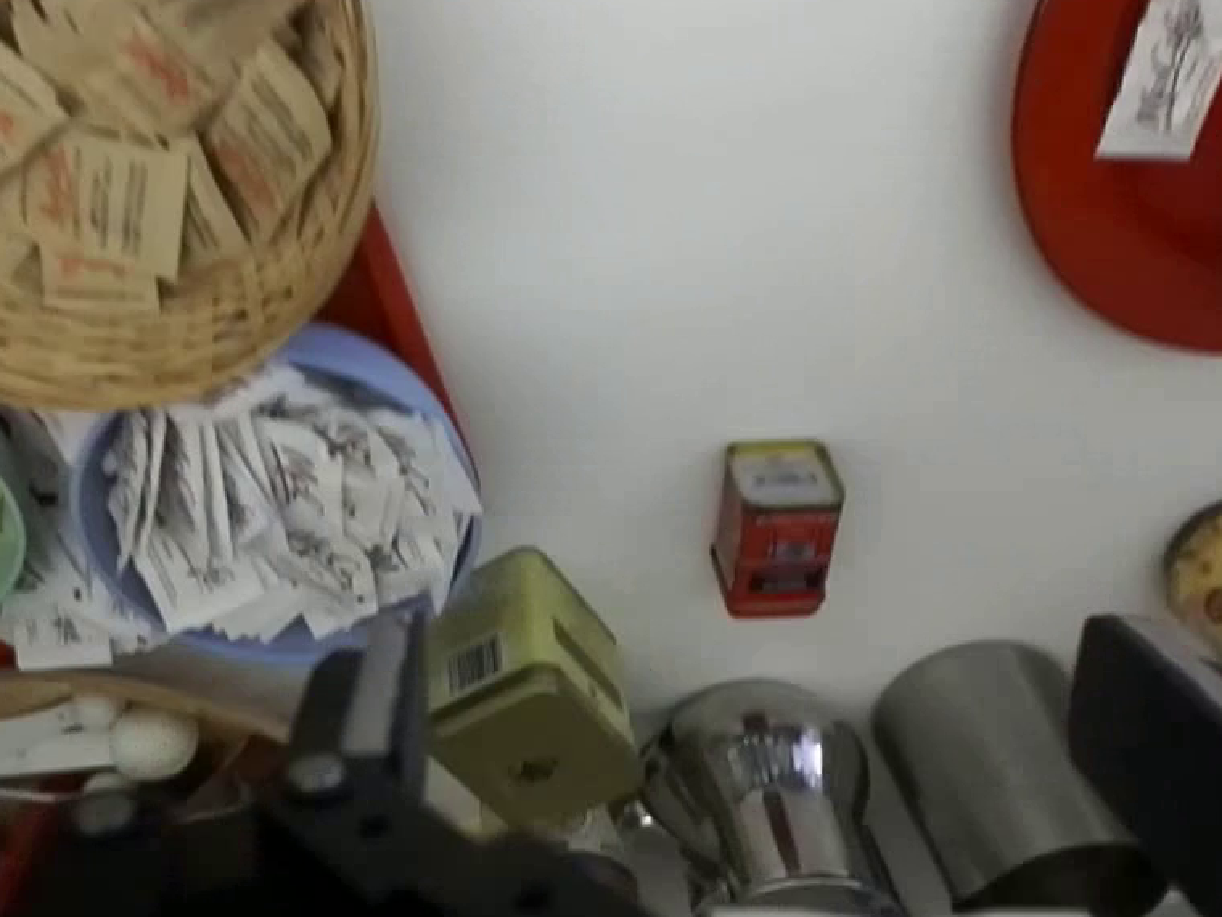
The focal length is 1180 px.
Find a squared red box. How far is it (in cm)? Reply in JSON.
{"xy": [779, 531], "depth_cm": 50.1}
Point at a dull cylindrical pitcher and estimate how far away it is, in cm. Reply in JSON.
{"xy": [989, 773], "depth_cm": 56.7}
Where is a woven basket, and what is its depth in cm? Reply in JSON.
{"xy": [58, 359], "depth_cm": 44.3}
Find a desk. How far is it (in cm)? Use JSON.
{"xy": [616, 143], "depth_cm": 43.6}
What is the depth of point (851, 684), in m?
0.624
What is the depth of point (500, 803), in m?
0.547
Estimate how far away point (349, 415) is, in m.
0.474
